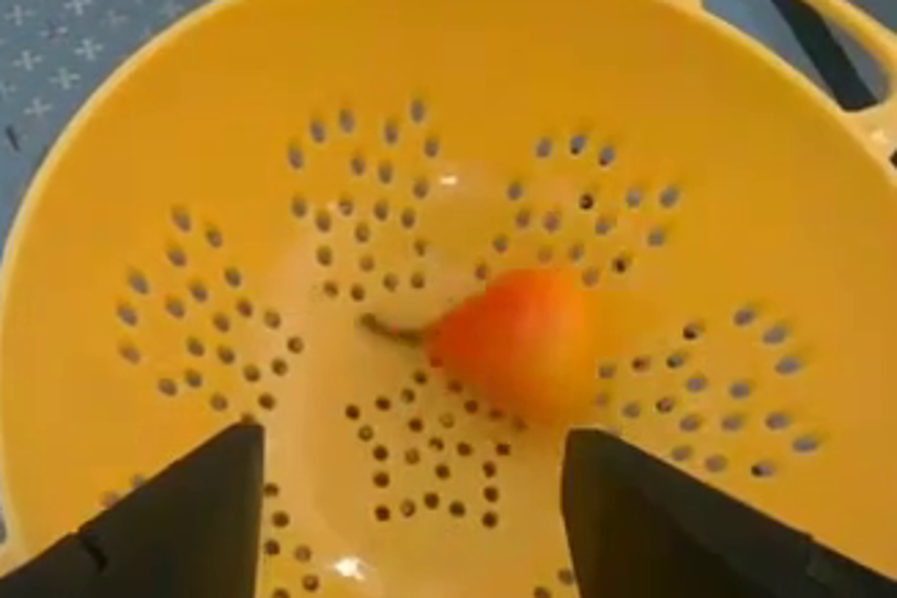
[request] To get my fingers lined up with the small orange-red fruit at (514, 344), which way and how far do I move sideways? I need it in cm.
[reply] 2.4 centimeters right
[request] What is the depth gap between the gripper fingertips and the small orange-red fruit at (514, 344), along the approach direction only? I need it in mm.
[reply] 78 millimeters
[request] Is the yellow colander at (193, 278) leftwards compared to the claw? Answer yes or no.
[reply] yes
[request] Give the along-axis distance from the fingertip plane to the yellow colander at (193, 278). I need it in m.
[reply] 0.067 meters
